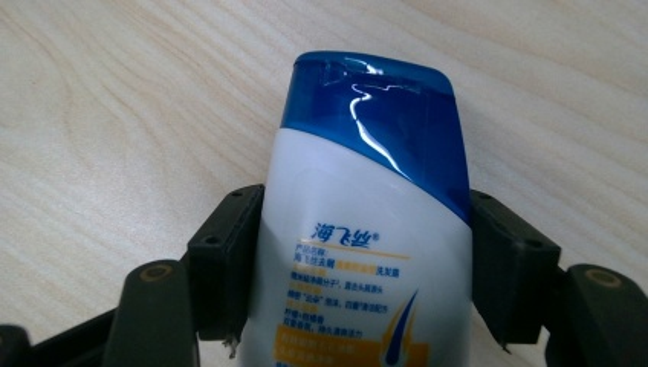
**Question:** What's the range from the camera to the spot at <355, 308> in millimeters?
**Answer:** 62 millimetres

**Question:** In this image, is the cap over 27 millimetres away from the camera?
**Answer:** yes

